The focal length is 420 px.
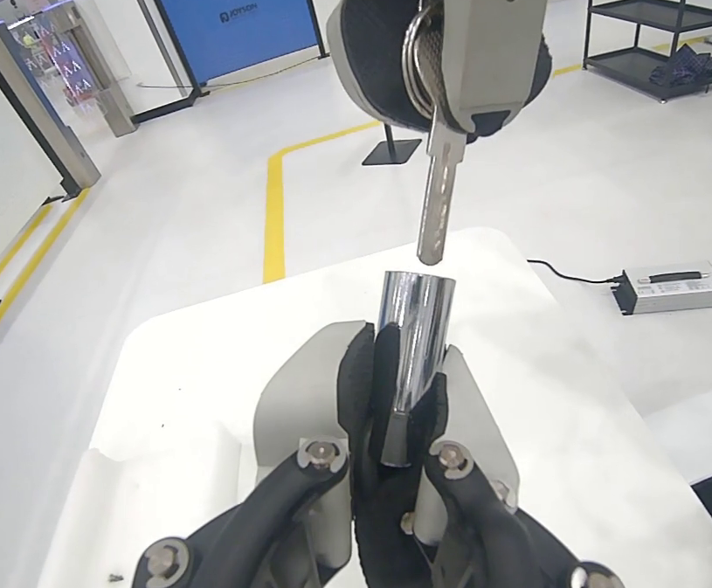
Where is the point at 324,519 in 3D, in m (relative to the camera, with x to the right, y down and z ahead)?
(-0.006, 0.043, 0.075)

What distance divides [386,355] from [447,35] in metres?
0.075

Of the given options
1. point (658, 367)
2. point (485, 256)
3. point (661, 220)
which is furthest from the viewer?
point (661, 220)

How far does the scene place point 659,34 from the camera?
291.1 centimetres

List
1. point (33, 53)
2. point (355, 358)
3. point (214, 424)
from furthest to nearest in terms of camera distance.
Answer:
point (33, 53) > point (214, 424) > point (355, 358)

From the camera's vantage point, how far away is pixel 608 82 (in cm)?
259.7

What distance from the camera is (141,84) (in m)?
4.573

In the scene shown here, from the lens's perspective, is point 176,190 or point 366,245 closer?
point 366,245

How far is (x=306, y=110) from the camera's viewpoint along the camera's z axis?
357.7cm

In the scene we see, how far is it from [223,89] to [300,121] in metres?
2.061

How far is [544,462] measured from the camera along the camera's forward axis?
0.350 meters

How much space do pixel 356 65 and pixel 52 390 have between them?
6.464 feet

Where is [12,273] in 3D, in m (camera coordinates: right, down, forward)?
(-2.148, -0.136, 2.600)

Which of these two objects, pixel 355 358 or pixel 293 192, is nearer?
pixel 355 358

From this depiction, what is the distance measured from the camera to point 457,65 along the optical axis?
0.102m

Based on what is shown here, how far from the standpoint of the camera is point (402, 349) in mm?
103

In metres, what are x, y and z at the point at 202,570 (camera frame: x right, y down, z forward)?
(-0.026, 0.045, 0.063)

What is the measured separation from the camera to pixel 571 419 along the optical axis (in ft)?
1.233

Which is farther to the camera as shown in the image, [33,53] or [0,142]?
[33,53]

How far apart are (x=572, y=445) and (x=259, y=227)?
2.075 meters

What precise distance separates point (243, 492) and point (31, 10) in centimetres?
544.8

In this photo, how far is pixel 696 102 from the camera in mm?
2162

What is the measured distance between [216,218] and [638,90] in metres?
2.492
